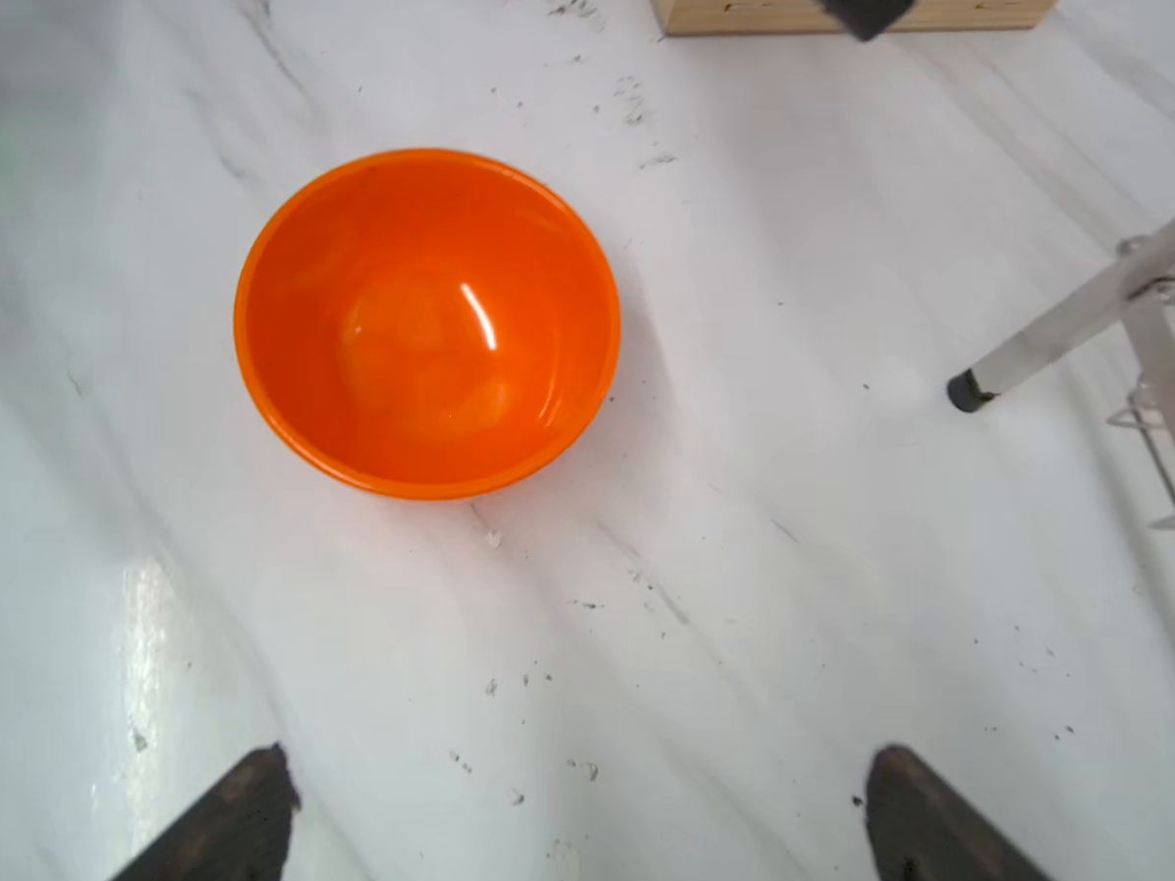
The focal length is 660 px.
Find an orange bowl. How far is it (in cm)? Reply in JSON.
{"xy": [430, 312], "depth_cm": 23.4}
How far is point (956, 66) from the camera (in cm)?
36.7
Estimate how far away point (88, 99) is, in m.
0.27
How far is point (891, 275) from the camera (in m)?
0.30
